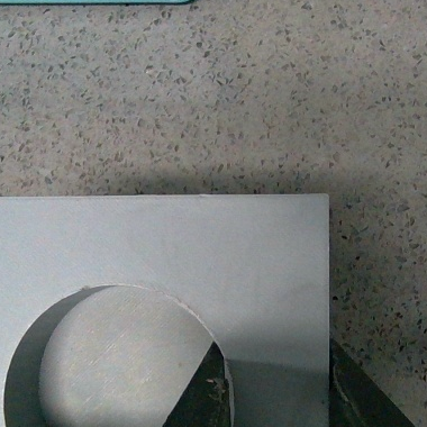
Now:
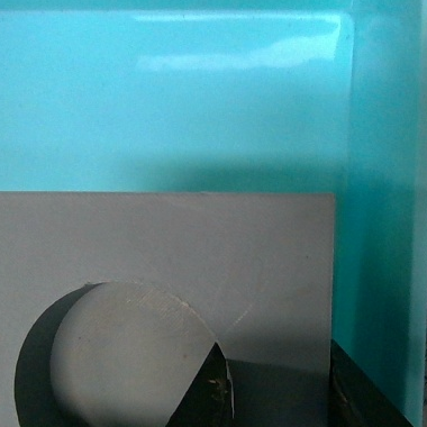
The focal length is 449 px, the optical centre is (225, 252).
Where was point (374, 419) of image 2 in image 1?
on the gripper
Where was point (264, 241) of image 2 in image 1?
moved
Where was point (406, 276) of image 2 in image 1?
moved
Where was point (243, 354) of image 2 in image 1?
moved
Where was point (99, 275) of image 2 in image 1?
moved
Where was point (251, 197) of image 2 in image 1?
moved
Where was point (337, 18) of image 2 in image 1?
out of view
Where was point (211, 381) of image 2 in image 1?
on the gripper
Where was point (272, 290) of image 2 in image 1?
moved
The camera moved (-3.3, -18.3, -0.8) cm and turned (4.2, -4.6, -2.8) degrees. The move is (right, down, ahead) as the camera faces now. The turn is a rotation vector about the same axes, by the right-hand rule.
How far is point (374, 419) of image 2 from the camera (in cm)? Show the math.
Match in image 1: it moves with the camera, so can't triangulate
Depth ≈ 7.3 cm
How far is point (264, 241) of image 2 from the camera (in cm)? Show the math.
Match in image 1: it moved, so can't triangulate
Depth ≈ 8.9 cm
